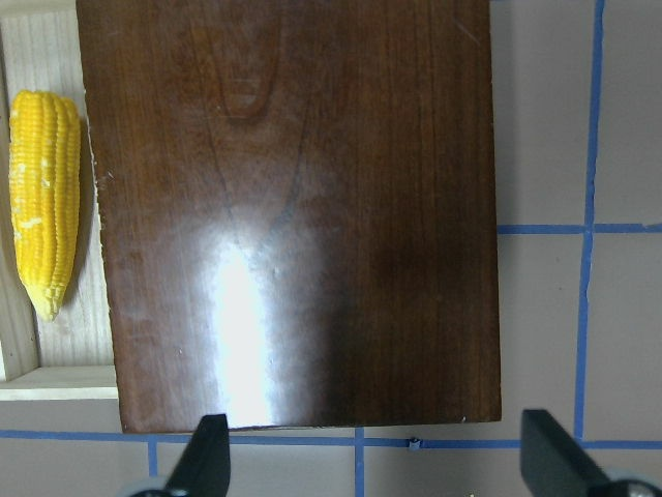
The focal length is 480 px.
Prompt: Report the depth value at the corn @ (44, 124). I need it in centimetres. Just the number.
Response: 35.8

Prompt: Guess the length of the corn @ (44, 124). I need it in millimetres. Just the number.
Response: 181

